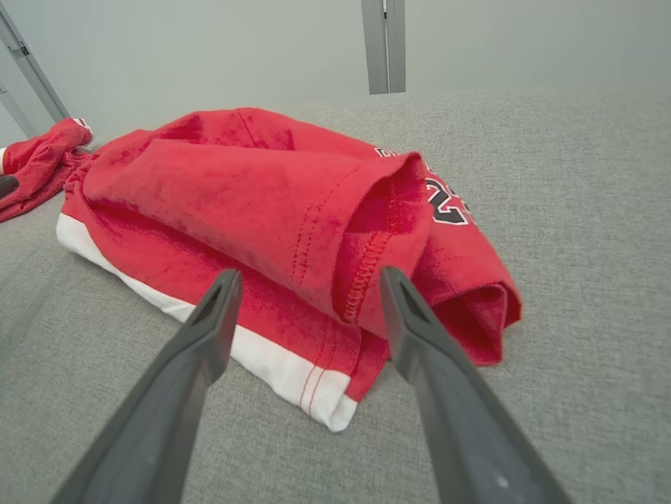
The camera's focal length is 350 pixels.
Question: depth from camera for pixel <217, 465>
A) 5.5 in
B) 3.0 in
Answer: A)

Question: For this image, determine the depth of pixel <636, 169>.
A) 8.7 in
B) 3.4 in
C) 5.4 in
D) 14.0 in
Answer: A)

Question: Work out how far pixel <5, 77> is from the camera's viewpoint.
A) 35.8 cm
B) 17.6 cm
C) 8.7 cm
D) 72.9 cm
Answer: D)

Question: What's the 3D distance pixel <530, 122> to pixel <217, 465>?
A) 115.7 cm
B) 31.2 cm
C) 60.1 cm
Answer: B)

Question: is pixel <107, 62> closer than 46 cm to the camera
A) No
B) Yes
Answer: A)

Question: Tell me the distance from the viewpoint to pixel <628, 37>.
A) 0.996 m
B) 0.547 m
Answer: B)

